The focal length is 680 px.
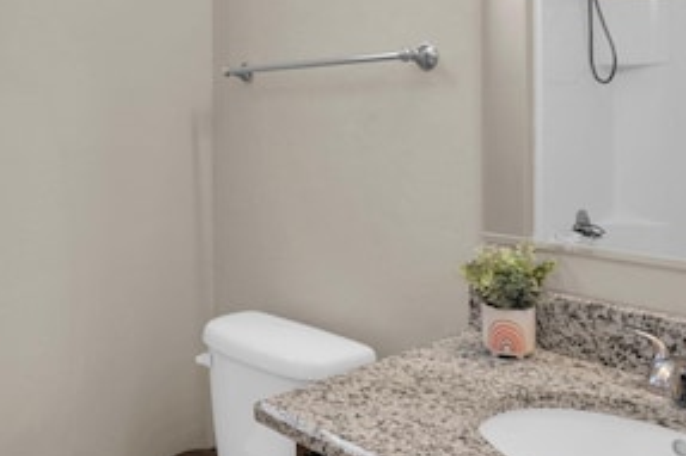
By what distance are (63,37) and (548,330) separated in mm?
1267

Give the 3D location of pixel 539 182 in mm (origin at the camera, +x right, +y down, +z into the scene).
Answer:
(350, -92, 1291)

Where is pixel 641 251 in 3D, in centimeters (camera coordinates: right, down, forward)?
(48, 3, 119)

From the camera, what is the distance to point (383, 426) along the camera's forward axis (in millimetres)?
941

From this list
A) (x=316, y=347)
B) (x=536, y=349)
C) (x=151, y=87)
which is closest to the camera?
(x=536, y=349)

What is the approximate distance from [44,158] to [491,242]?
1.05 meters

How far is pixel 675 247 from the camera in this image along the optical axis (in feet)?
3.76

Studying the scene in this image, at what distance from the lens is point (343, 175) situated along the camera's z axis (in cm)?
161

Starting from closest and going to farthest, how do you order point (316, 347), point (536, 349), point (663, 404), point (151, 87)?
1. point (663, 404)
2. point (536, 349)
3. point (316, 347)
4. point (151, 87)

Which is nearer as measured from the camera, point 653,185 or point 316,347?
point 653,185

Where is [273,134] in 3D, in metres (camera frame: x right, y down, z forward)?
(-0.19, -0.25, 1.77)

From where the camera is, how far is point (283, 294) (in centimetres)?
179

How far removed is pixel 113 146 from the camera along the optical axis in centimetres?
173

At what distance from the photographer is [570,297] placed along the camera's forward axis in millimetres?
1262

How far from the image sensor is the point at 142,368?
1.88m

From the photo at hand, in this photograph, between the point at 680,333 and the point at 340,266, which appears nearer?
the point at 680,333

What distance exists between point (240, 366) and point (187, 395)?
1.70ft

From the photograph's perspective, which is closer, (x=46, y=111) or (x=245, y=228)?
(x=46, y=111)

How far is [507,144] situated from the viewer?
132cm

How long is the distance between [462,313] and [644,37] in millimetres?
622

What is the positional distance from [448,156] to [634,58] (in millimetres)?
402

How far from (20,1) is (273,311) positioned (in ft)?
3.29

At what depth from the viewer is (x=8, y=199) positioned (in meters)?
1.54
